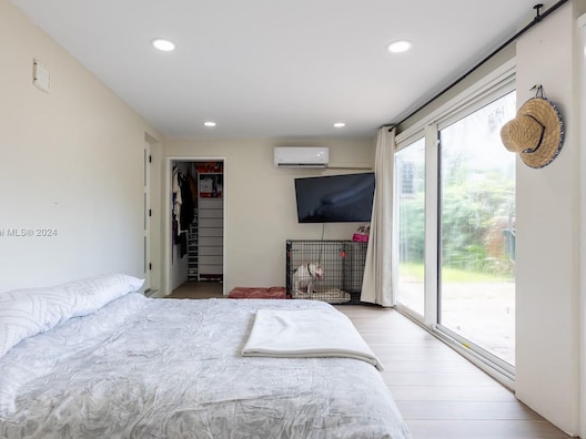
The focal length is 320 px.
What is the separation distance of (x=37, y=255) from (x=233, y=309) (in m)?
1.24

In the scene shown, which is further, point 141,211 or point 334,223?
point 334,223

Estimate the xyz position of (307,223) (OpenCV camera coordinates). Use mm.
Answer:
(202, 66, 4706)

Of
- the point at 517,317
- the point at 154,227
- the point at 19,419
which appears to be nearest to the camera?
the point at 19,419

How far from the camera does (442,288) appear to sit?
329 centimetres

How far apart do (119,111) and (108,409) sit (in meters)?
2.85

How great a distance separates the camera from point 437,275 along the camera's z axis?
3.33 meters

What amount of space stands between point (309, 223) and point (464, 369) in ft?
8.88

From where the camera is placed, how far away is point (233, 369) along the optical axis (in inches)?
47.2

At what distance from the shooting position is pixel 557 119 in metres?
1.79

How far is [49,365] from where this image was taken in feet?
3.80

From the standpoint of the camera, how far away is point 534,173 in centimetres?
197

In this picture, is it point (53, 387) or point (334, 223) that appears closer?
point (53, 387)

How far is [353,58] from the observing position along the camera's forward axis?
96.1 inches

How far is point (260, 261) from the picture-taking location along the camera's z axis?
467 cm

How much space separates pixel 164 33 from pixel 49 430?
84.4 inches

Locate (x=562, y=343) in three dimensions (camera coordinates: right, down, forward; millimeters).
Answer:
(1398, 652, 1761)

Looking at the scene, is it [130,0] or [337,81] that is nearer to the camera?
[130,0]

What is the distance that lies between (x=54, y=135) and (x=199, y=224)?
430 centimetres

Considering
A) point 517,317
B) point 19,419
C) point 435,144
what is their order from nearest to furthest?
point 19,419
point 517,317
point 435,144

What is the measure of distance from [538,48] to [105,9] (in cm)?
245

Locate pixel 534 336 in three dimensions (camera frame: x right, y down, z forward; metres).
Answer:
(1.39, 0.68, 1.94)

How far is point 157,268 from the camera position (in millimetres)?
4194
